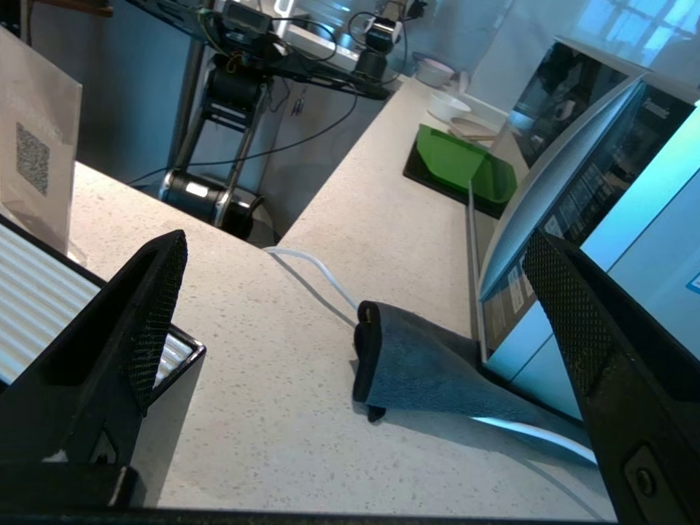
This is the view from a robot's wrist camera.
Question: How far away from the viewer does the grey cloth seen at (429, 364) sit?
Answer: 37.8 centimetres

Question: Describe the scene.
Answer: A pale speckled counter is seen at a tilt between two black gripper fingers, with a dark cloth and a white cable on it. Further back are a green object and a white bowl, with a shiny appliance on the right. Black robotic equipment with cables stands beyond the counter, and a panel with a printed square code is on the left.

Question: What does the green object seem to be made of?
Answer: It seems to be made of plastic.

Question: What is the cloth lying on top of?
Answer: The cloth is draped over a white cable on the speckled countertop.

